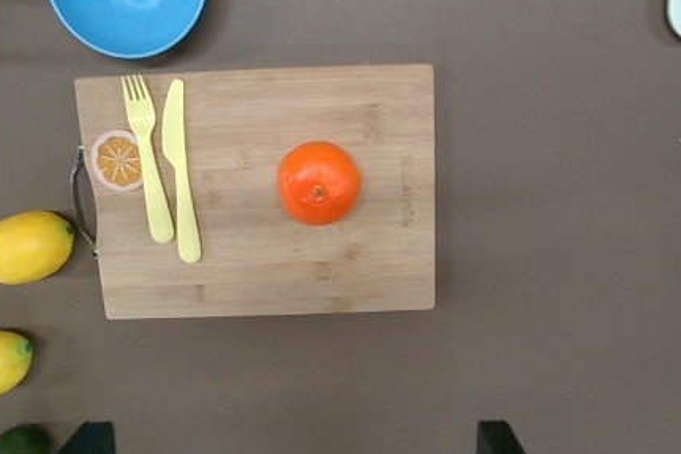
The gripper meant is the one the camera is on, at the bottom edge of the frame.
> how far to the orange at column 319, row 176 from the fingertips
(1) 0.37 m
(2) 0.23 m
1
